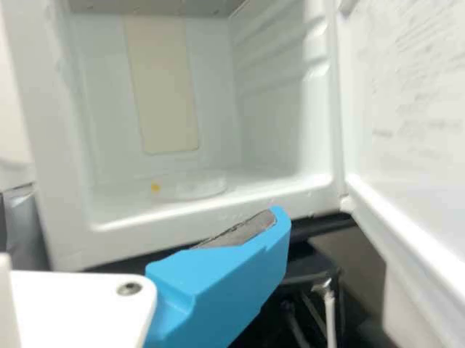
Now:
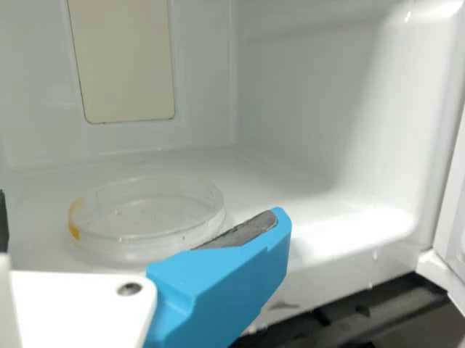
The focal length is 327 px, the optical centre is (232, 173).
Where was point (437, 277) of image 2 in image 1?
[347, 207]
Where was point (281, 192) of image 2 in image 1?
[265, 178]
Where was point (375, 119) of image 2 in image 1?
[307, 128]
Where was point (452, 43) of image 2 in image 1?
[328, 85]
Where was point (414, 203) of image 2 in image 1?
[329, 168]
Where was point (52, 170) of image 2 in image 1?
[126, 184]
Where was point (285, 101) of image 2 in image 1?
[267, 128]
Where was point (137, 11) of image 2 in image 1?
[173, 85]
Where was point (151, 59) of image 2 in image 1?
[183, 112]
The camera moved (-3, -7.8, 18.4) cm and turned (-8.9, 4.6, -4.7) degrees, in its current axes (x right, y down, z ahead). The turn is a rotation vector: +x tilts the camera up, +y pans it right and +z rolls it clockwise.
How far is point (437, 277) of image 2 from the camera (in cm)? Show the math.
Same point in image 1: (347, 207)
Lens distortion: small
With the camera's turn undone = (347, 207) rotated by (8.9, -4.6, 4.7) degrees = (317, 164)
Shift in x = 317 - 437 = -120 px
Pixels from centre = 317 - 232 = 85 px
Depth = (focal length * move right - pixels from centre * move ahead) / shift = (327 * (-3) - 85 * 18.4) / (-120) = (-981 - 1564) / (-120) = -2545 / (-120) = 21.2 cm
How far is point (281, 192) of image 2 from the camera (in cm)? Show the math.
Same point in image 1: (265, 178)
Lens distortion: small
With the camera's turn undone = (265, 178) rotated by (8.9, -4.6, 4.7) degrees = (240, 129)
Shift in y = 129 - 192 = -63 px
Pixels from centre = 129 - 173 = -44 px
Depth = (focal length * move down - pixels from centre * move ahead) / shift = (327 * (-7.8) - (-44) * 18.4) / (-63) = (-2550.6 - (-809.6)) / (-63) = -1741 / (-63) = 27.6 cm
